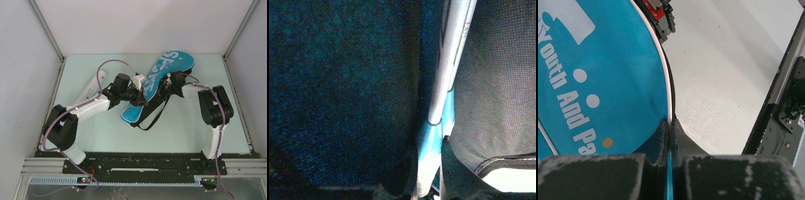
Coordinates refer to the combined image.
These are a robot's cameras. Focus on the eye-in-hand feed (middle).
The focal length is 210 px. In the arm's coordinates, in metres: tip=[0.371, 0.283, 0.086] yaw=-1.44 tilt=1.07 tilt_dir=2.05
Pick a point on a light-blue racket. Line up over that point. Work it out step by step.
Light-blue racket: at (433, 136)
Going straight down, the gripper lands at: (512, 95)
Offset right in the image ≈ 0.004 m
Offset up in the image ≈ 0.030 m, after correcting for the viewing angle (in raw pixels, the point is below the landing spot)
Image right, in the arm's axes = (cos(yaw), sin(yaw)) = (cos(-1.44), sin(-1.44)) = (0.130, -0.991)
Image up, in the arm's axes = (-sin(yaw), cos(yaw)) = (0.991, 0.130)
Move = offset right × image right + offset up × image up = 0.004 × (0.130, -0.991) + 0.030 × (0.991, 0.130) = (0.030, 0.000) m
New position = tip + move = (0.371, 0.283) + (0.030, 0.000) = (0.401, 0.283) m
Distance to move = √(0.030² + 0.000²) = 0.030 m
Lined up to begin with (within 0.02 m)? 0.030 ≥ 0.02, so no
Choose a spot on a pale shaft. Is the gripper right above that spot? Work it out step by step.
Pale shaft: at (451, 49)
Going straight down, the gripper lands at: (512, 95)
Offset right in the image ≈ -0.012 m
Offset up in the image ≈ 0.074 m
Image right, in the arm's axes = (cos(yaw), sin(yaw)) = (cos(-1.44), sin(-1.44)) = (0.130, -0.991)
Image up, in the arm's axes = (-sin(yaw), cos(yaw)) = (0.991, 0.130)
Move = offset right × image right + offset up × image up = -0.012 × (0.130, -0.991) + 0.074 × (0.991, 0.130) = (0.072, 0.022) m
New position = tip + move = (0.371, 0.283) + (0.072, 0.022) = (0.443, 0.305) m
Distance to move = √(0.072² + 0.022²) = 0.075 m
Lined up (within 0.02 m)? 0.075 ≥ 0.02, so no
